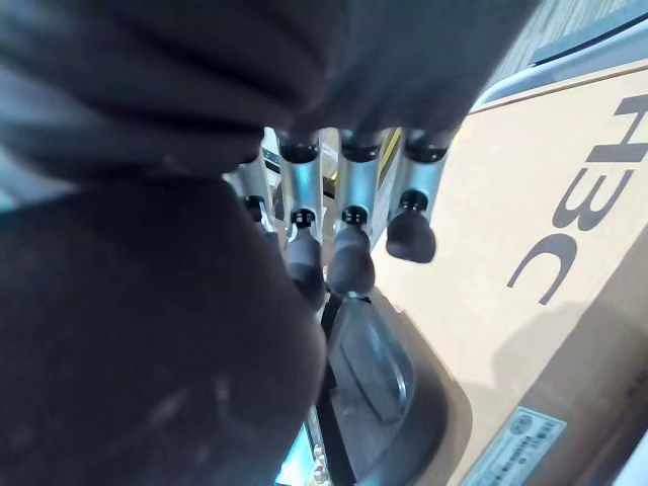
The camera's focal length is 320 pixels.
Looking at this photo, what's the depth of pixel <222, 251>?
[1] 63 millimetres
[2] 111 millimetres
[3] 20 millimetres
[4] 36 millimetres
1
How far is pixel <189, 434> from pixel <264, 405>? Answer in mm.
14 millimetres
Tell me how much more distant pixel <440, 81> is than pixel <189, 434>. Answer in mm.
21 millimetres
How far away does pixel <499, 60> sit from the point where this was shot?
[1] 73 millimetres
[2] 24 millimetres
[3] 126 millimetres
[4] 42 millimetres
1
